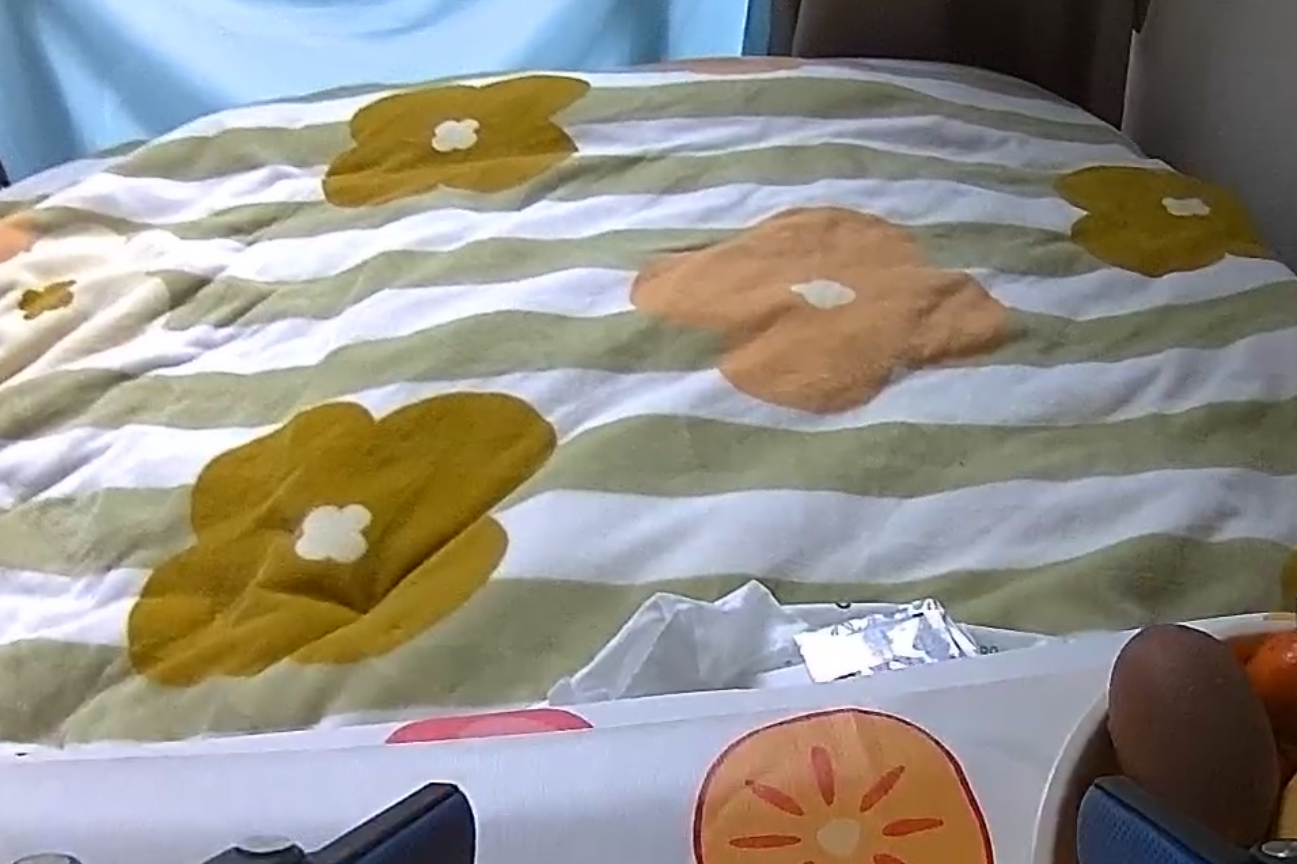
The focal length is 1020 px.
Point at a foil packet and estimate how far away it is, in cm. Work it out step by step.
Position in the image: (890, 636)
Opposite edges: (802, 657), (961, 626)
Apparent span = sqrt((961 - 802)^2 + (657 - 626)^2) = 162 px
Actual span ≈ 7.9 cm
Depth = focal length * actual span / apparent span = 1020 * 7.9 / 162 = 49.7 cm
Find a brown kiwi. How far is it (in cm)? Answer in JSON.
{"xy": [1191, 734], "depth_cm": 23.5}
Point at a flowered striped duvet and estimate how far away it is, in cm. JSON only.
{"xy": [591, 385], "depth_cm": 68.9}
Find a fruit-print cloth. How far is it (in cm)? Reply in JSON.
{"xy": [591, 847], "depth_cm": 27.0}
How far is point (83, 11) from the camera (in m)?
1.022
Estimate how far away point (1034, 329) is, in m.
0.783
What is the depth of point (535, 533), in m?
0.581
